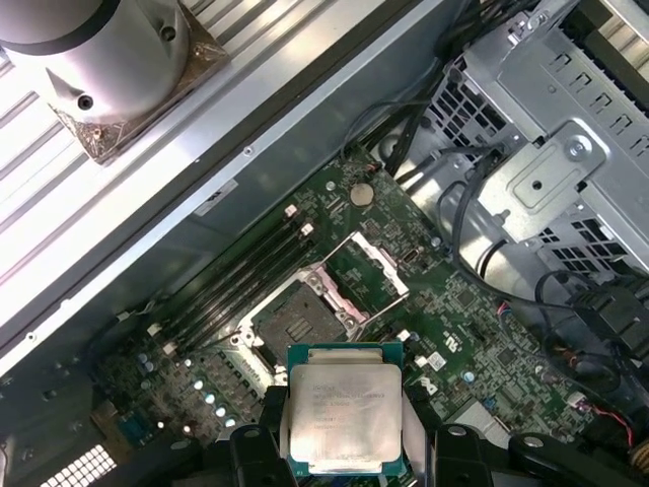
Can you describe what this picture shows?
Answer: A black gripper holds a processor above an open computer case with a green motherboard, an exposed CPU socket, cables and metal bracketing, beside a ridged metal surface with a silver cylindrical fixture.
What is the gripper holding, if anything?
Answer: A CPU chip
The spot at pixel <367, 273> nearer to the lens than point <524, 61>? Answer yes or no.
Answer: No
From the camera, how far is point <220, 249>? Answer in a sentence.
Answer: Looking through the camera, point <220, 249> is about 33.3 centimeters away.
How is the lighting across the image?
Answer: It is uneven, with a bright glare on the ridged metal surface at the upper left and darker areas inside the case.
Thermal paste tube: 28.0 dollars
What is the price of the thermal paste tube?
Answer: The thermal paste tube costs 28.0 dollars.
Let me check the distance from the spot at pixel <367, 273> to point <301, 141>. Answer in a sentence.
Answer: In the real scene, the spot at pixel <367, 273> and point <301, 141> are separated by 13.3 centimeters, point to point.
